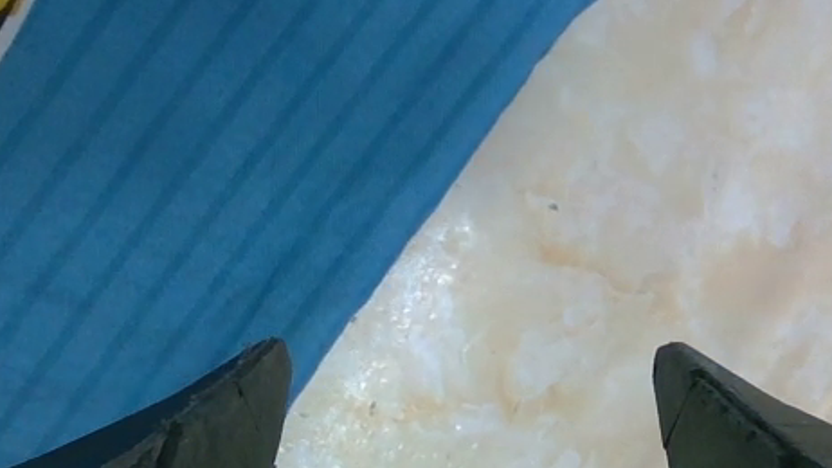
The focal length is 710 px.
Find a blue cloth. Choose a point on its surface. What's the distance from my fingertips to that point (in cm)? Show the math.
Where the fingertips would meet: at (472, 361), depth ~ 14.9 cm
Blue cloth: at (220, 125), depth ~ 17.6 cm
Forward = object depth - fingertip depth = 17.6 - 14.9 = 2.7 cm
Right of the fingertips ~ -6.3 cm
Down from the fingertips ~ -5.6 cm
Total distance = sqrt(forward**2 + right**2 + down**2) = sqrt(2.7**2 + (-6.3)**2 + (-5.6)**2) = 8.9 cm
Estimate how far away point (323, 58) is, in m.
0.178
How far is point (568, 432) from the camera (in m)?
0.278
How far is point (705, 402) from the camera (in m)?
0.117
